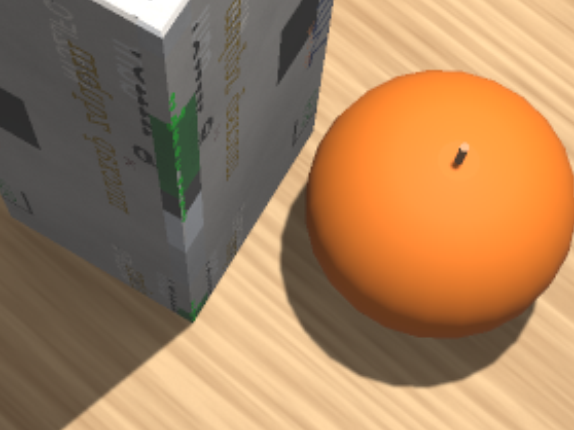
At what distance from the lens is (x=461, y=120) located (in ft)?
1.252

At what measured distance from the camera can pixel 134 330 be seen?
0.434 m

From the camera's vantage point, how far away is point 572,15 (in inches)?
18.75

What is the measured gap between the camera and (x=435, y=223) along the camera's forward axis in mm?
373

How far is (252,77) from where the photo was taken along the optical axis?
322 mm
